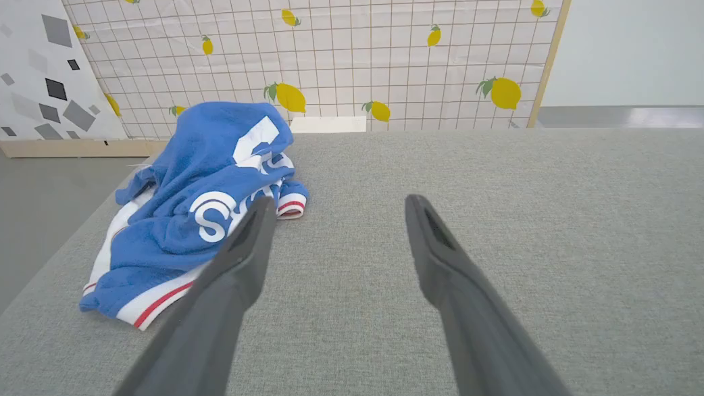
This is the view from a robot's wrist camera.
Distance between pixel (644, 265) and pixel (606, 292) please
Answer in centimetres. 4.5 cm.
distance from camera to pixel (413, 107)? Answer in centimetres. 93.1 cm.
Depth to pixel (606, 292), please. Answer in centimetres. 23.8 cm.
How far from the camera would you say pixel (46, 129) is? Answer in centimetres. 101.7 cm.
what is distance between pixel (623, 329) and pixel (321, 188)
Answer in centimetres. 25.6 cm.
Pixel (644, 265): more than 10 cm from the lens or not? True or false? True.
